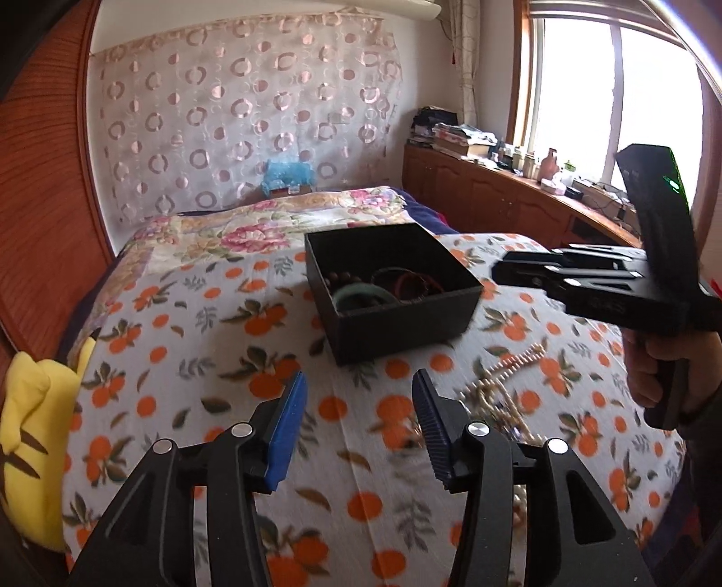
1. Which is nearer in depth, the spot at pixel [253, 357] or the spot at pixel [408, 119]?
Looks like the spot at pixel [253, 357].
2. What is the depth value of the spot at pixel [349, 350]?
I'd say 20.5 cm.
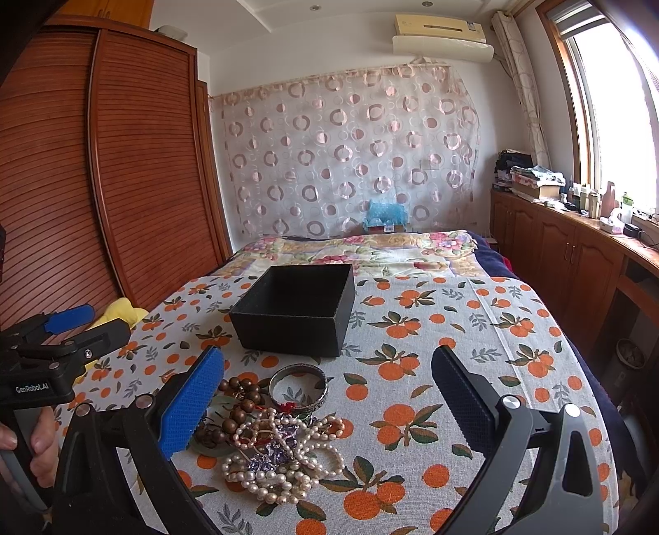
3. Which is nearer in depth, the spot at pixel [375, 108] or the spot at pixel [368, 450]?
Looks like the spot at pixel [368, 450].
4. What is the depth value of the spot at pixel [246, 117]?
I'd say 189.1 cm.
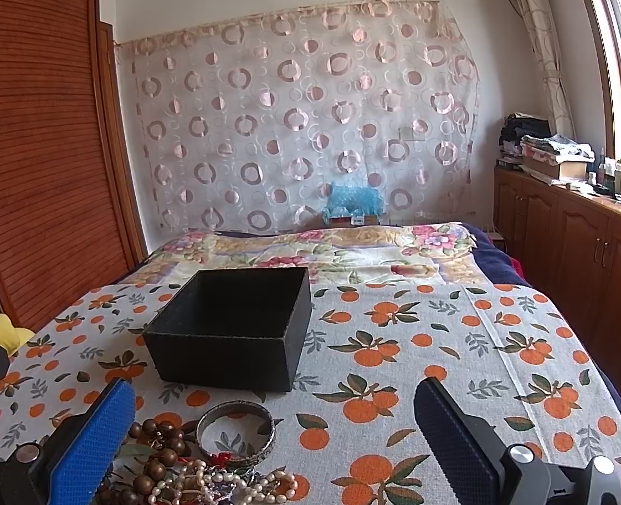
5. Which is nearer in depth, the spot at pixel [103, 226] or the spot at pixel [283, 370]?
Looks like the spot at pixel [283, 370].
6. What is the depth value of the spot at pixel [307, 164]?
I'd say 214.6 cm.
